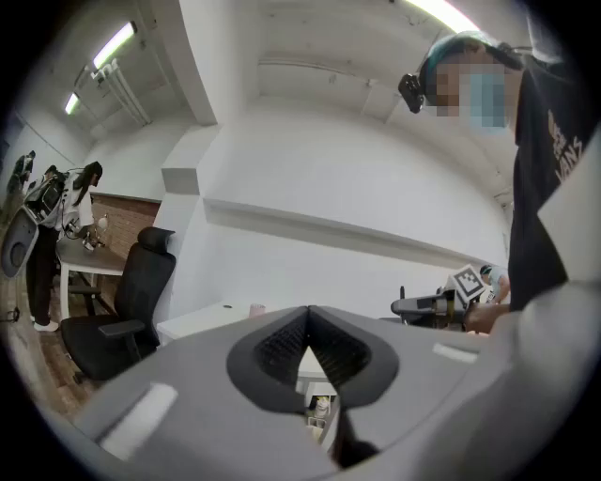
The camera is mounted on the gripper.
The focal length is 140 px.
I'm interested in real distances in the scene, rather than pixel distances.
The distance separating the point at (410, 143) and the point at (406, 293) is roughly 182.3 centimeters.
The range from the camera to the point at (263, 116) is 127.1 centimeters.
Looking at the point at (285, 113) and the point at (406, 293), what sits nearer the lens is the point at (406, 293).
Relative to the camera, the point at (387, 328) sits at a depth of 6.6 centimeters.
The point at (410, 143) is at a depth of 135.3 centimeters.
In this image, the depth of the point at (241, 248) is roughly 104.8 centimeters.
